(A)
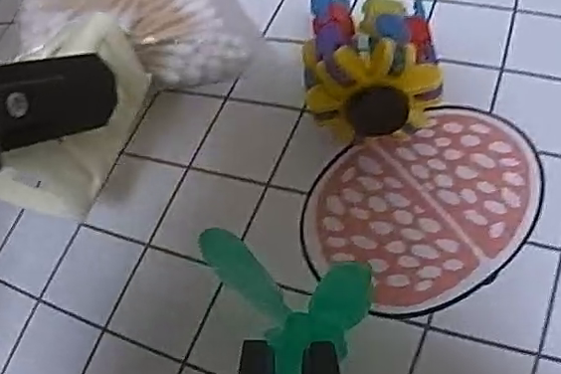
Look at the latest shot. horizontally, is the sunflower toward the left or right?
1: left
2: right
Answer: 2
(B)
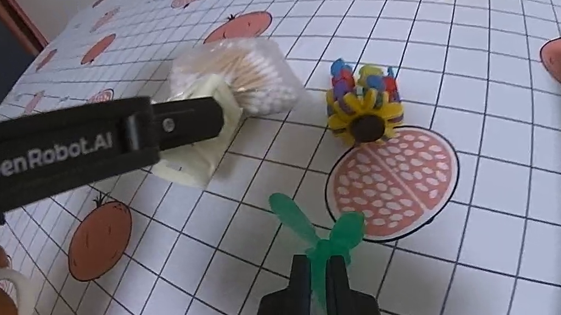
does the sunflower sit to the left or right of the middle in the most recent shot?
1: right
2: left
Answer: 1
